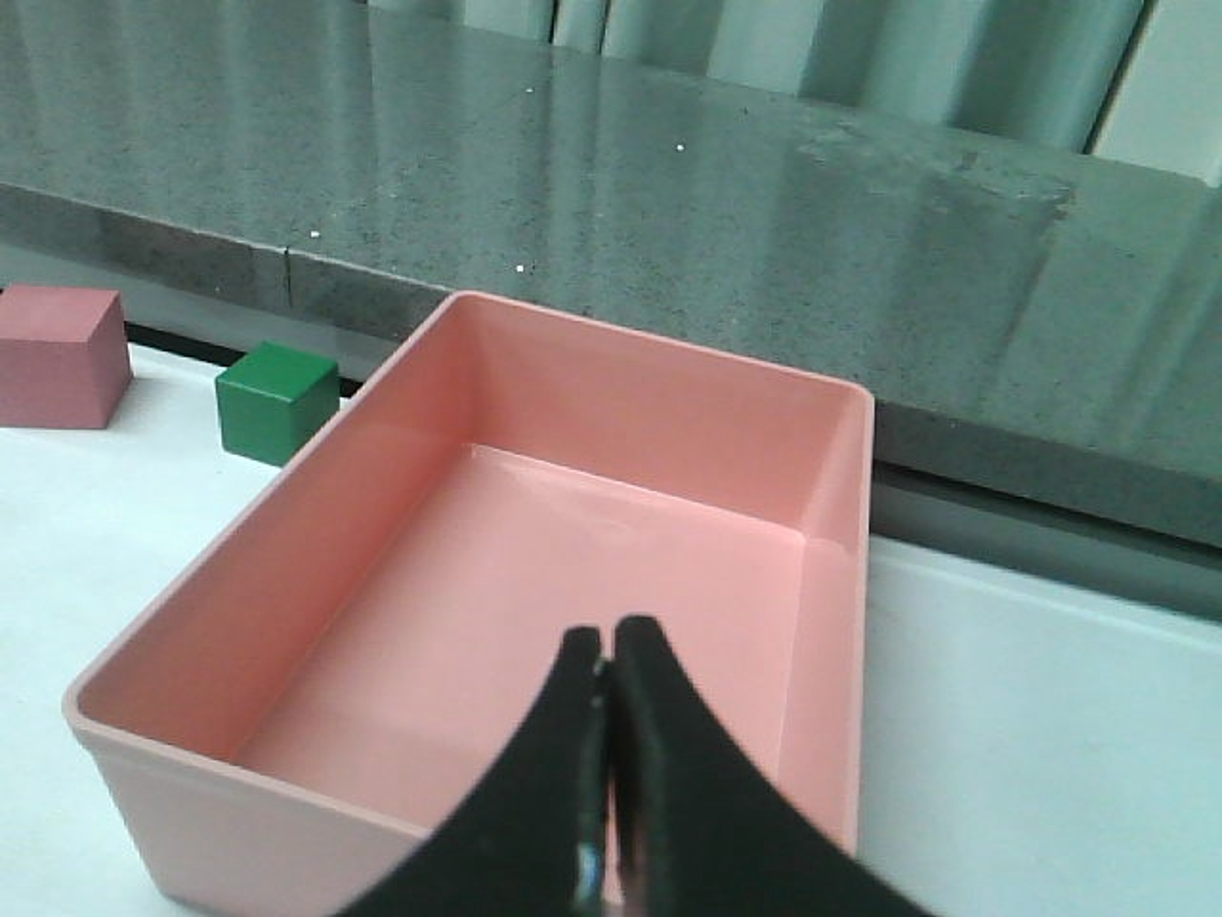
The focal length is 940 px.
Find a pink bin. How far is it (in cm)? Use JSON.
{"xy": [541, 472], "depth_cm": 56.6}
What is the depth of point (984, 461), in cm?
51.9
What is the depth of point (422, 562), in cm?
48.8
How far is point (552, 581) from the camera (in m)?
0.49
